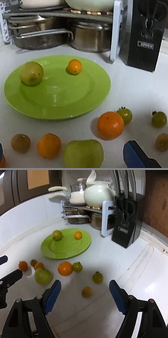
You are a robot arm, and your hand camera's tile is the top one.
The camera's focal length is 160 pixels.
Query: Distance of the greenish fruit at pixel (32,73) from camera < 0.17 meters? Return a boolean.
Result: false
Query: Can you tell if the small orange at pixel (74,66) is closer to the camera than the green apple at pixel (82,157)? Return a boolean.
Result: false
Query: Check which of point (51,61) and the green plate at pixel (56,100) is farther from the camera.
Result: Point (51,61) is further away.
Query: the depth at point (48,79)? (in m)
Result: It's 0.351 meters away.
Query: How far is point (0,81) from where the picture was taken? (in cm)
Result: 35.2 centimeters, roughly.
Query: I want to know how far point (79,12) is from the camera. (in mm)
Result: Maybe 387 millimeters.
